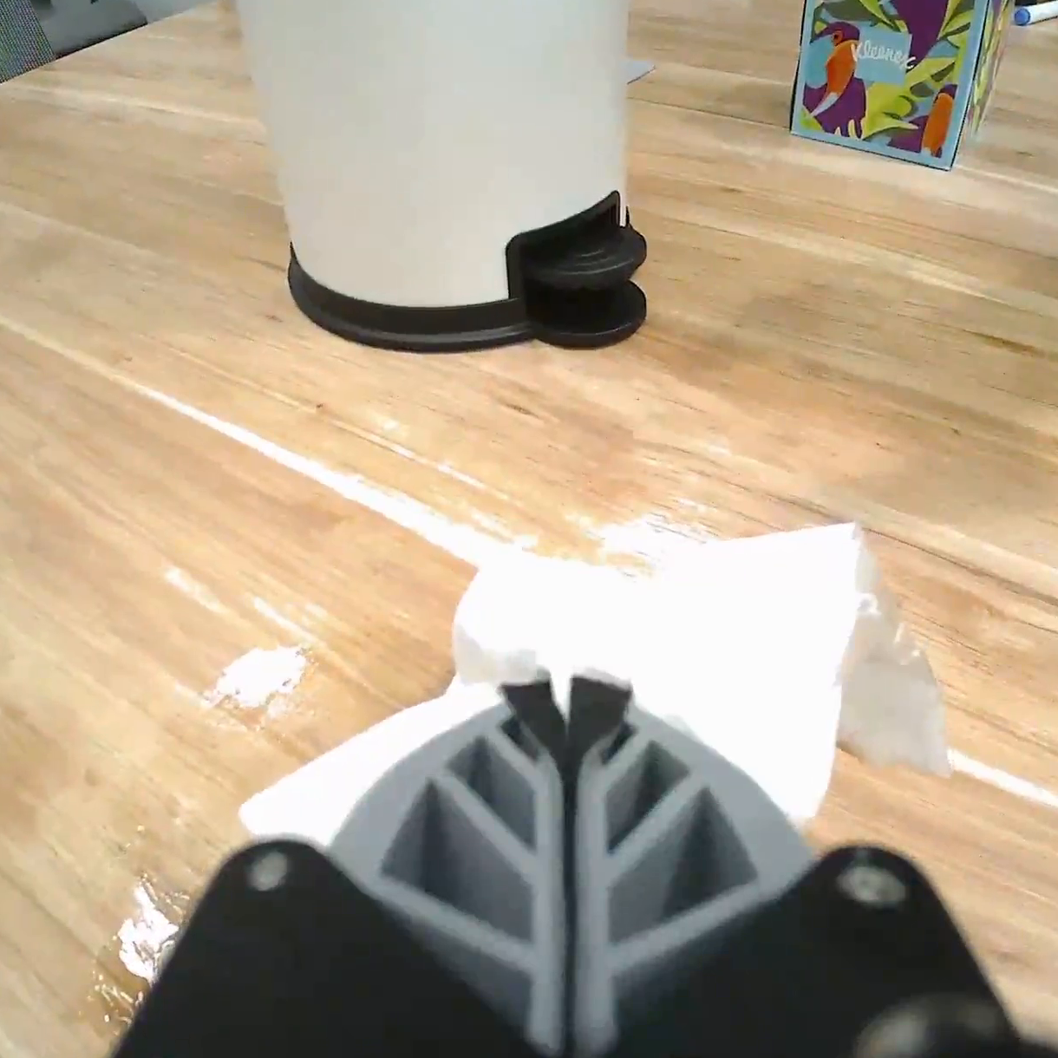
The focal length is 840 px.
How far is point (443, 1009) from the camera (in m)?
0.060
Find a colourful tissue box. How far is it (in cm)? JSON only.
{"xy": [903, 46], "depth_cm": 49.3}
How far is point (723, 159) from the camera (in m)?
0.540
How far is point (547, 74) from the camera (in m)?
0.324
